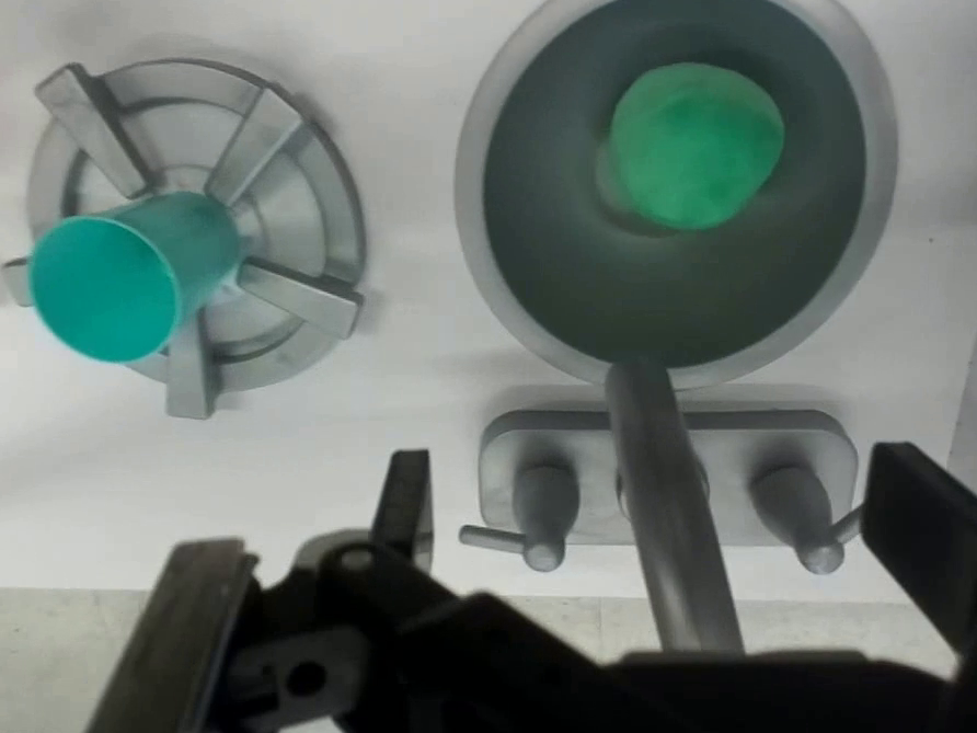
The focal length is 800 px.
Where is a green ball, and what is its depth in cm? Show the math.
Location: (696, 145)
Opposite edges: (611, 117), (771, 174)
Apparent size = sqrt((771 - 611)^2 + (174 - 117)^2) = 170 px
Real size: about 7.2 cm
Distance = focal length * real size / apparent size = 800 * 7.2 / 170 = 33.9 cm
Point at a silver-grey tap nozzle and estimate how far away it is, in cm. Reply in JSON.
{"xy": [679, 538], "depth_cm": 21.6}
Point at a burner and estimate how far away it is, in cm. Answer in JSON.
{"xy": [289, 207], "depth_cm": 32.4}
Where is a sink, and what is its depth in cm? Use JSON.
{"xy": [880, 142], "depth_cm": 31.9}
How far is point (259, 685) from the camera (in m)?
0.111
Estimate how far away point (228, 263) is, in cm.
30.3
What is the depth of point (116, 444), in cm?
39.0
